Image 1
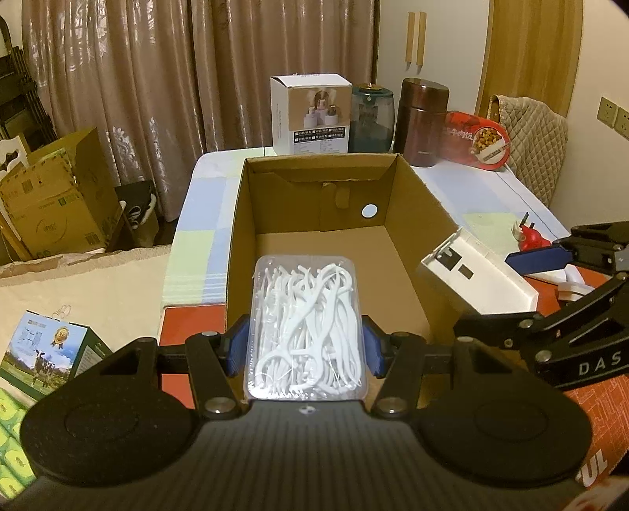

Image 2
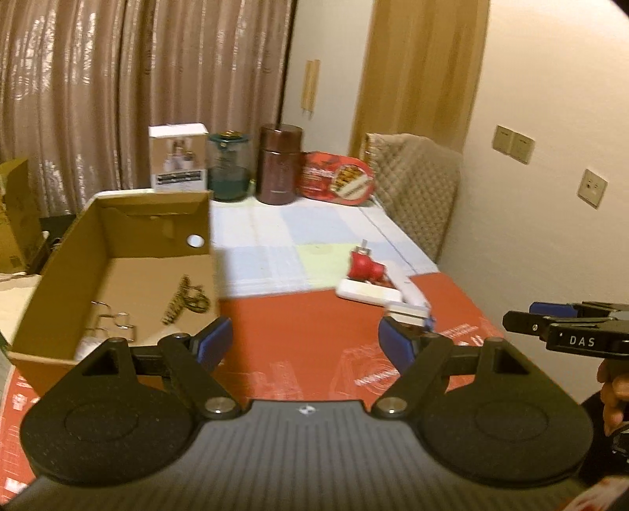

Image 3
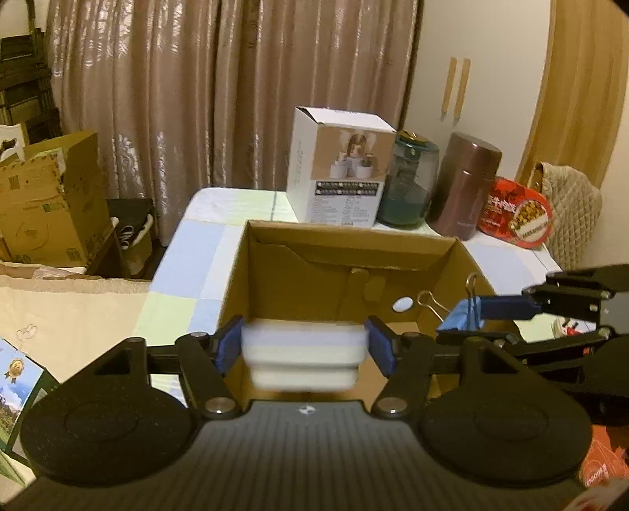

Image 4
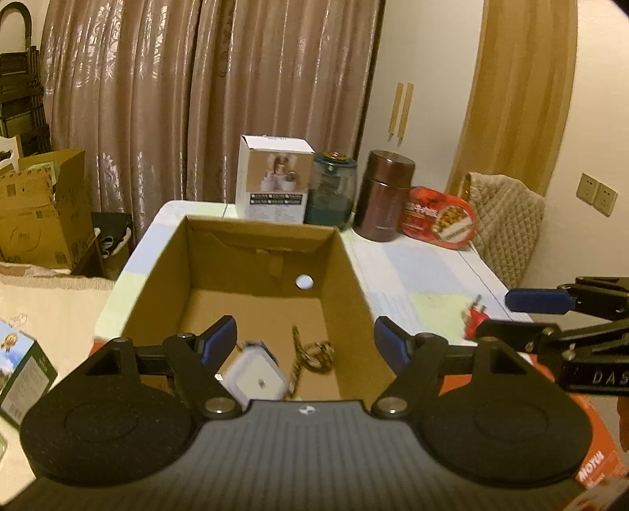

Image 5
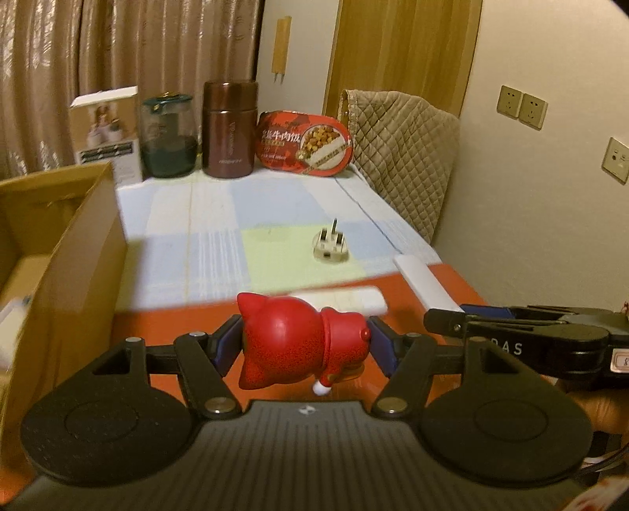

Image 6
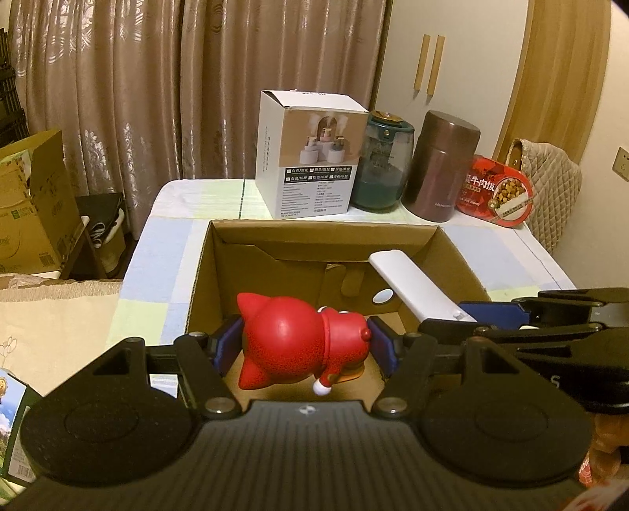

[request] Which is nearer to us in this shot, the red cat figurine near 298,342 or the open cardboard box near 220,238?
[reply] red cat figurine
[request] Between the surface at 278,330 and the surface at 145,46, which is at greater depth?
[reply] surface at 145,46
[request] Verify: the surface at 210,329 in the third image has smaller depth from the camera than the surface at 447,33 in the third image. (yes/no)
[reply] yes
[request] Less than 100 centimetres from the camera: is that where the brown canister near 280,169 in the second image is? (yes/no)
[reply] yes
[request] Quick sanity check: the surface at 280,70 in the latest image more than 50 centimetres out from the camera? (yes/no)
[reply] yes
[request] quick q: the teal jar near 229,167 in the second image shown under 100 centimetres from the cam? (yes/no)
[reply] yes
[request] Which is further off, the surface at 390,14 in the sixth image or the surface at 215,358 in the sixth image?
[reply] surface at 390,14 in the sixth image
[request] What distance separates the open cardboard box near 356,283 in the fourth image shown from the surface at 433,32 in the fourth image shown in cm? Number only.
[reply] 98.6
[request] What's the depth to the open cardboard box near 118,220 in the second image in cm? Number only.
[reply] 43.4
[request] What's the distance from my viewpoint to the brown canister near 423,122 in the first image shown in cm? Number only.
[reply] 56.7
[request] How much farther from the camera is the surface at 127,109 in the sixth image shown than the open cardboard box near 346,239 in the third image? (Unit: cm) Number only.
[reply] 78.4
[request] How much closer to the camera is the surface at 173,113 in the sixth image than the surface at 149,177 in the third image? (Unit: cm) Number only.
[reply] 27.1
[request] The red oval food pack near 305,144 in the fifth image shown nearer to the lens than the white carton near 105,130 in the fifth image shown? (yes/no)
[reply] no
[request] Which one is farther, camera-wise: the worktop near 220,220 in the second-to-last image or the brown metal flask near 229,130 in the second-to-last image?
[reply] brown metal flask
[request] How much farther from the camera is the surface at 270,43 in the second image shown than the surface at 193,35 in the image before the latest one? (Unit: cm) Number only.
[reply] 27.9
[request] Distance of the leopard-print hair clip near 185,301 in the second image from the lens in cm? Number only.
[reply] 41.9
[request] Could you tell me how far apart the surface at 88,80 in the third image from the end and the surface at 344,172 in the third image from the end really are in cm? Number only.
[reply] 150.8
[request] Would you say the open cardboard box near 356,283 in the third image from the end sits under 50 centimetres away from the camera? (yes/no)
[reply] yes
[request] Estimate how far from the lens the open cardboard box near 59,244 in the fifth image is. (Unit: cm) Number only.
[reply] 15.3
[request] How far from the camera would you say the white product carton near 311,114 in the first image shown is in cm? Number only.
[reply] 51.9
